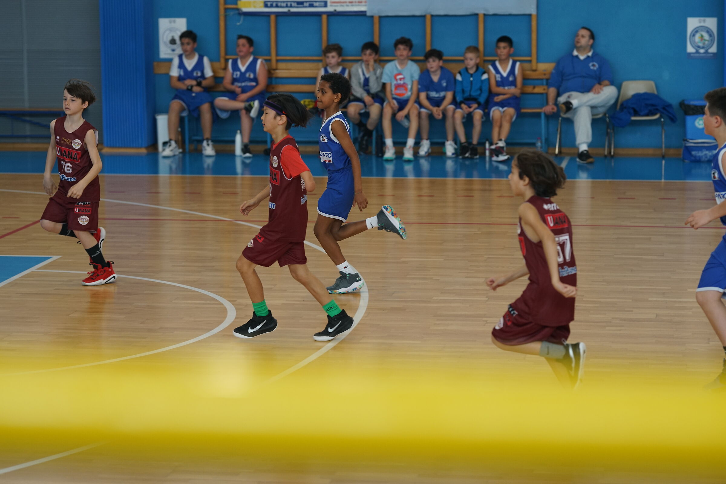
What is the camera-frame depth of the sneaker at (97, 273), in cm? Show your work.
Edge pixels: (82, 280), (115, 279)
Real size parallel to the image plane ≈ 21.8 cm
Size in pixels = sqrt((115 - 82)^2 + (280 - 279)^2) = 33 px
Focal length ≈ 2110 px
Depth = focal length * real size / size in pixels = 2110 * 21.8 / 33 = 1393.9 cm
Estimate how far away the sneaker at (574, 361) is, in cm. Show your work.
Edge pixels: (580, 342), (572, 387)
Real size parallel to the image plane ≈ 20.8 cm
Size in pixels = sqrt((580 - 572)^2 + (387 - 342)^2) = 46 px
Depth = focal length * real size / size in pixels = 2110 * 20.8 / 46 = 954.1 cm
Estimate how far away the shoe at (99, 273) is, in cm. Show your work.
Edge pixels: (83, 279), (115, 279)
Real size parallel to the image plane ≈ 21.6 cm
Size in pixels = 115 - 83 = 32 px
Depth = focal length * real size / size in pixels = 2110 * 21.6 / 32 = 1424.2 cm
